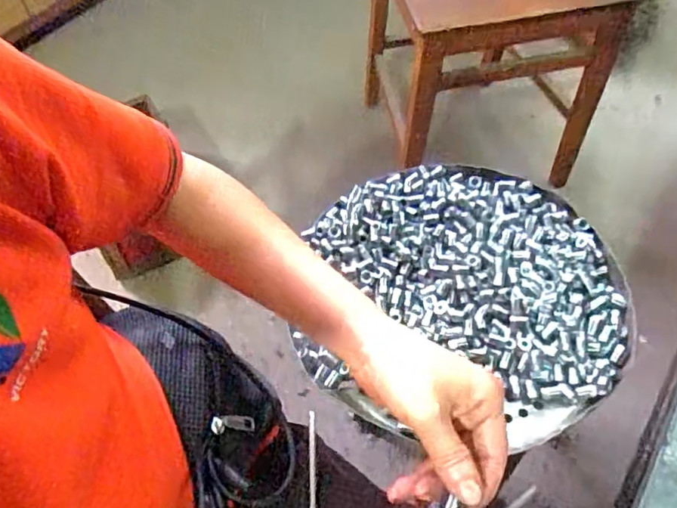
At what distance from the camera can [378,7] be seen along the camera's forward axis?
128.1 centimetres

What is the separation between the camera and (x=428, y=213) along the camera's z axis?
30.01 inches

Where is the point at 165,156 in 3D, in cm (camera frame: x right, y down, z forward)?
(-10.7, -6.1, 34.2)

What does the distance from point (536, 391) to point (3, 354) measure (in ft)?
1.800

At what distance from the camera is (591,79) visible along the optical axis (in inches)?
42.79

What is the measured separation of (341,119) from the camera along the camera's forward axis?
5.089 feet

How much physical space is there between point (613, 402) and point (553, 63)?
0.608 metres

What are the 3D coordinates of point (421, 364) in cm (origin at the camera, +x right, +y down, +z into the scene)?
(5.0, 6.7, 34.3)

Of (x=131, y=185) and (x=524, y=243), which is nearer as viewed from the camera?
(x=131, y=185)

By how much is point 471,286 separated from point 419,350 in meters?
0.360

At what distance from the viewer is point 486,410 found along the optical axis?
342 mm

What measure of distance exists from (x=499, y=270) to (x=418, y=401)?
1.320 feet

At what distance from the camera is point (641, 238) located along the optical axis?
1.305m

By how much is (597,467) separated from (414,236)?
568 mm

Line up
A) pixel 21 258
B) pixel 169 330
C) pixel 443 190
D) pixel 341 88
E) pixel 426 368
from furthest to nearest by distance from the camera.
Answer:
pixel 341 88 > pixel 443 190 > pixel 169 330 > pixel 426 368 > pixel 21 258

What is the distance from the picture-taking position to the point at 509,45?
3.196 ft

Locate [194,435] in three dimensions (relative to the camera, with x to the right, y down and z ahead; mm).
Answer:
(-109, 137, 419)

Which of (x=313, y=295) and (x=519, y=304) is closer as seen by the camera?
(x=313, y=295)

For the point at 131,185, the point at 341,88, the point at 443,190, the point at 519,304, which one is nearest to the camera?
the point at 131,185

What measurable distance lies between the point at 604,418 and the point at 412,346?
2.662 feet

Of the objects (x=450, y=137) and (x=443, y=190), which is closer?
(x=443, y=190)

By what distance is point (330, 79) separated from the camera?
1511mm

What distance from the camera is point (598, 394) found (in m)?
0.613
